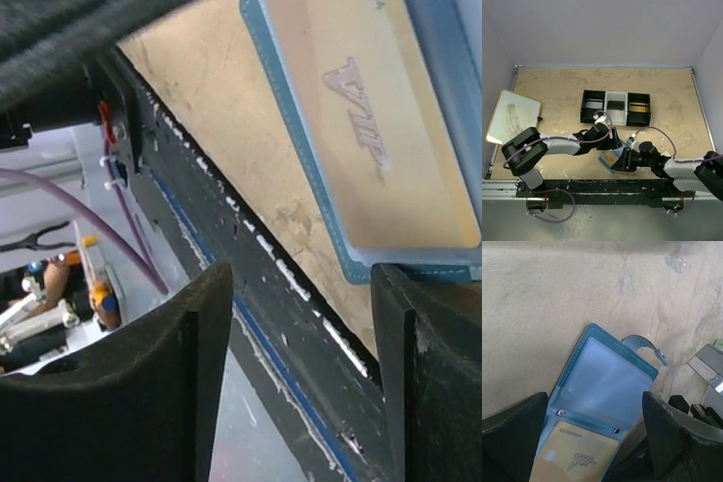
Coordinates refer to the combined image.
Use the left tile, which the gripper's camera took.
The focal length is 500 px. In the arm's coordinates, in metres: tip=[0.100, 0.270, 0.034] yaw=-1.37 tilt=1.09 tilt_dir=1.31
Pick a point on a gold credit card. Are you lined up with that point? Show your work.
Gold credit card: at (379, 116)
Spot straight below the gripper: (354, 252)
Gap right in the image ≈ 0.015 m
Gap up in the image ≈ 0.048 m
Image right, in the arm's axes = (cos(yaw), sin(yaw)) = (cos(-1.37), sin(-1.37)) = (0.199, -0.980)
Image up, in the arm's axes = (-sin(yaw), cos(yaw)) = (0.980, 0.199)
Move = gap right * image right + gap up * image up = 0.015 * (0.199, -0.980) + 0.048 * (0.980, 0.199) = (0.050, -0.005) m
Goal = tip + move = (0.100, 0.270) + (0.050, -0.005) = (0.150, 0.265) m
Length of the move = sqrt(0.050^2 + (-0.005)^2) = 0.050 m
Lined up (within 0.02 m)? 0.050 >= 0.02, so no
